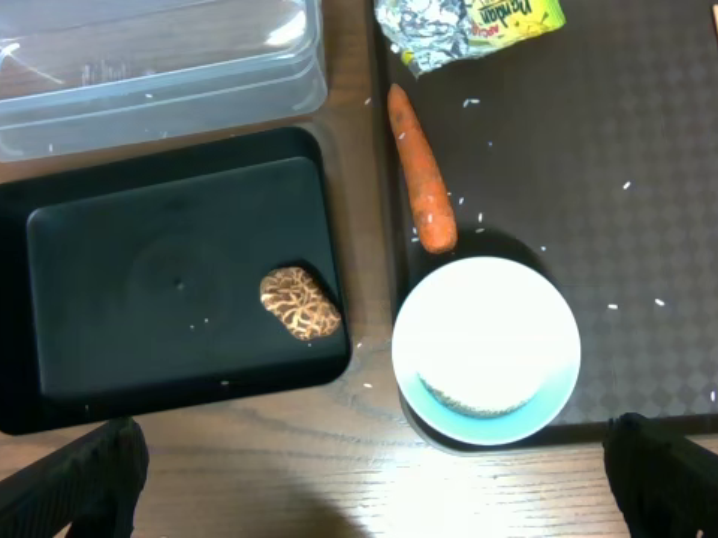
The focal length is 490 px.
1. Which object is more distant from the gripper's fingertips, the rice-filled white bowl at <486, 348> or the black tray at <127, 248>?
The black tray.
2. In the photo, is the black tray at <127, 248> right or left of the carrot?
Left.
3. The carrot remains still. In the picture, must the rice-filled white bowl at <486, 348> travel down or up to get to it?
Up.
